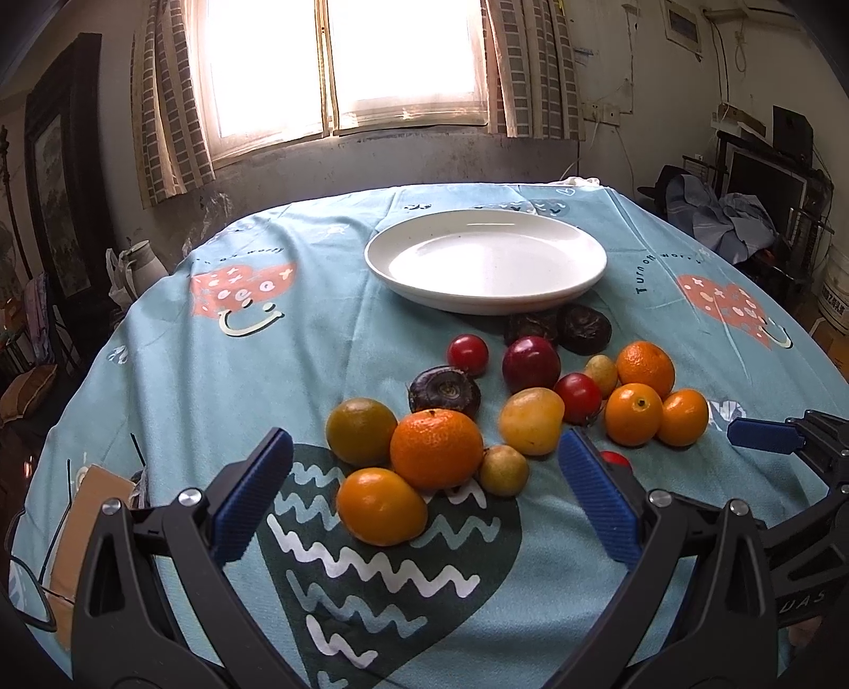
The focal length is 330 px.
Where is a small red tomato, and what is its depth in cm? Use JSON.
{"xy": [467, 352], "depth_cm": 21.5}
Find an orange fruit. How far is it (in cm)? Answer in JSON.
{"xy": [438, 445], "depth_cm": 14.3}
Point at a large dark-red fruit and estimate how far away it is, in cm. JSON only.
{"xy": [531, 362], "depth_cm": 19.1}
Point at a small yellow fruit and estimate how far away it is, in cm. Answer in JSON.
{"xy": [502, 475], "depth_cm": 14.2}
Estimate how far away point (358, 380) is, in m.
0.226
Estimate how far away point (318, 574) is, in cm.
11.8
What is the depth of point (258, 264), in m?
0.379
